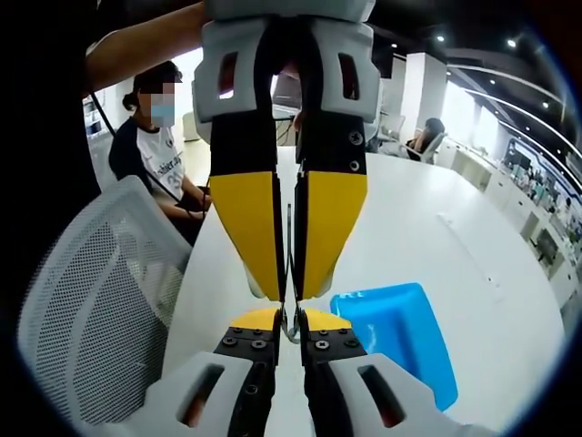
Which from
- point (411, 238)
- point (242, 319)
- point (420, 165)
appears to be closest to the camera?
point (242, 319)

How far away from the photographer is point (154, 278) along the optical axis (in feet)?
0.699

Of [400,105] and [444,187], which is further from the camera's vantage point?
[400,105]

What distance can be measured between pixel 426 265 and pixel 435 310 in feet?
0.314

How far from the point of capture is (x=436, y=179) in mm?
629

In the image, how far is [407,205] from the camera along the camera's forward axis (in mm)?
441

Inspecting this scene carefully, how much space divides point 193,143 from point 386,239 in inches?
162.01

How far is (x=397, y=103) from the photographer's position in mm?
3082

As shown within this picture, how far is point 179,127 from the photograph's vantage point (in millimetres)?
2948

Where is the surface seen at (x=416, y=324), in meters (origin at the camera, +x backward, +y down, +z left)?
(-0.177, 0.126, -0.152)

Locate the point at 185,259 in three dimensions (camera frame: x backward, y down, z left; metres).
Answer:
(-0.280, 0.060, 0.177)

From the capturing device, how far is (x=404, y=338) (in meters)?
0.182

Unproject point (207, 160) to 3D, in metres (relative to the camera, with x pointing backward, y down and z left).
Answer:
(-2.543, -0.912, 1.260)

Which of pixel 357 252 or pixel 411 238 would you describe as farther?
pixel 411 238

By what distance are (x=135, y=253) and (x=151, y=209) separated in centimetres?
6.9

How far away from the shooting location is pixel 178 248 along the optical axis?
0.882ft

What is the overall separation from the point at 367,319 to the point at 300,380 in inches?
4.42

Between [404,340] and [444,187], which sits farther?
[444,187]

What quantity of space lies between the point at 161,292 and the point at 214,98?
272 mm

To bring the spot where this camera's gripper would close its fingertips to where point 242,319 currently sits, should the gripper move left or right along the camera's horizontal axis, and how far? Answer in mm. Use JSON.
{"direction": "left", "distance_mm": 30}

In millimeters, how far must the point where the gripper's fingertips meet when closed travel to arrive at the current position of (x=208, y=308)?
150

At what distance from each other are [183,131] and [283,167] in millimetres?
3892

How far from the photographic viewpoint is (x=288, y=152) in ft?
2.228

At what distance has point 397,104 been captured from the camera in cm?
309.1

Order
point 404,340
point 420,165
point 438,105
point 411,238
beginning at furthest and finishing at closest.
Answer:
1. point 438,105
2. point 420,165
3. point 411,238
4. point 404,340

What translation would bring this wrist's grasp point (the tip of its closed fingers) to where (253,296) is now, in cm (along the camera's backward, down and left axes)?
(-10.9, 3.4, 5.6)

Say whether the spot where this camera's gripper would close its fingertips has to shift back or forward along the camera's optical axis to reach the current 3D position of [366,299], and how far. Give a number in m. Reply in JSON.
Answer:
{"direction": "forward", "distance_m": 0.064}
